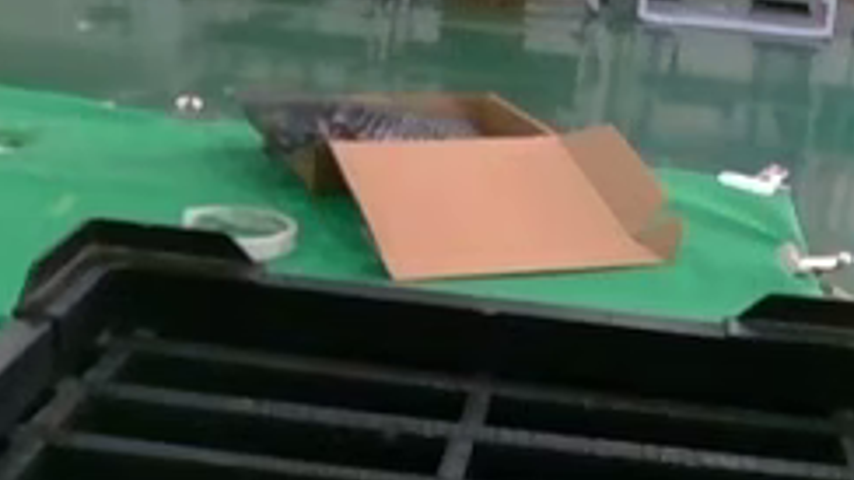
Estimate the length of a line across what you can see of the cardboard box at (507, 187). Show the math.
Physical size ≈ 26.8 cm
Endpoints: (313, 187), (659, 187)
Size in pixels = 659 - 313 = 346 px
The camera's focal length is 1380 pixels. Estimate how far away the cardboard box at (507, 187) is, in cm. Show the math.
Depth = focal length · physical size / size in pixels = 1380 · 26.8 / 346 = 106.9 cm
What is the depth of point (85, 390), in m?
0.489
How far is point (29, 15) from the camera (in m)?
5.038
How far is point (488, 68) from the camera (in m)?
4.957
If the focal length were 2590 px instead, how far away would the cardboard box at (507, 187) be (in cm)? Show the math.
Depth = focal length · physical size / size in pixels = 2590 · 26.8 / 346 = 200.6 cm
